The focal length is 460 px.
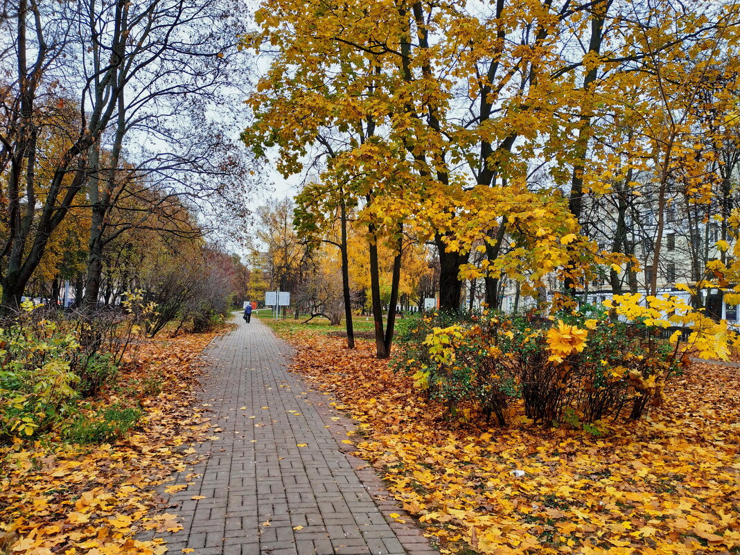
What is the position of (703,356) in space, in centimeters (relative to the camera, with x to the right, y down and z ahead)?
(283, 67, 390)

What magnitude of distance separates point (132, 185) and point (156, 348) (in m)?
4.89

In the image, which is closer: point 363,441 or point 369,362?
point 363,441

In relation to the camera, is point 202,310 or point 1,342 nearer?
point 1,342

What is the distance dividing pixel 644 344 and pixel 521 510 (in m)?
2.98

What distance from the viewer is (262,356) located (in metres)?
14.1

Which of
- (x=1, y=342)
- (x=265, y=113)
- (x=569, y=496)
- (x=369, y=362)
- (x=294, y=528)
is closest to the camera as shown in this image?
(x=294, y=528)

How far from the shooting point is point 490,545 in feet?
10.4

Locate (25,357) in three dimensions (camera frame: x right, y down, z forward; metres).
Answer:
(-4.22, 0.99, 5.63)

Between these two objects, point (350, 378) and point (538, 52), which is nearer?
point (538, 52)

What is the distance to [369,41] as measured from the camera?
29.0 feet

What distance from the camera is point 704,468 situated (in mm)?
4441

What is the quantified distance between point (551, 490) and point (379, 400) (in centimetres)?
412

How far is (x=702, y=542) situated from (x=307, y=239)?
8.39 meters

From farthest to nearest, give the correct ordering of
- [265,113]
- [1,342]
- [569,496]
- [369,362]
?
[369,362] > [265,113] > [1,342] > [569,496]

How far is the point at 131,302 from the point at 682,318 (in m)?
9.10

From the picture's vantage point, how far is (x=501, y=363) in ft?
19.1

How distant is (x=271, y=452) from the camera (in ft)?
16.7

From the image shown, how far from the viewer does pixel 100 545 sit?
9.85ft

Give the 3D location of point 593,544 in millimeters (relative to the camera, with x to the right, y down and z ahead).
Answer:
(1540, 1843, 3162)

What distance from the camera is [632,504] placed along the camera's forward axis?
12.5ft

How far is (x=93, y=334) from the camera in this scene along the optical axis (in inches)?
293

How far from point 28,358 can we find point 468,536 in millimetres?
5321
